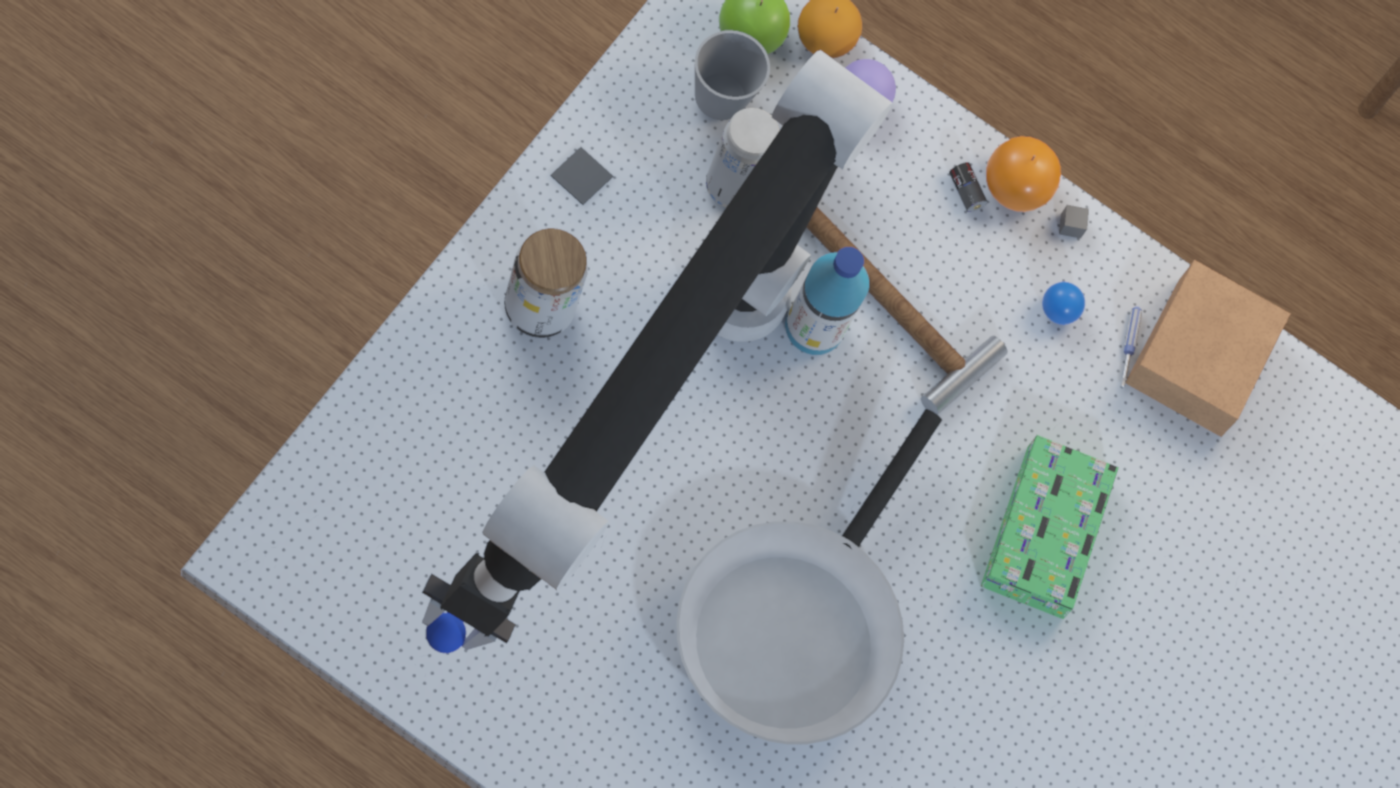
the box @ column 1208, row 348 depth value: 3.30 meters
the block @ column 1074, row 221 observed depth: 3.37 meters
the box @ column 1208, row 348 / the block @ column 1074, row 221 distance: 0.21 meters
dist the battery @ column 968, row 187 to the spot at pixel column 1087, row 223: 0.14 meters
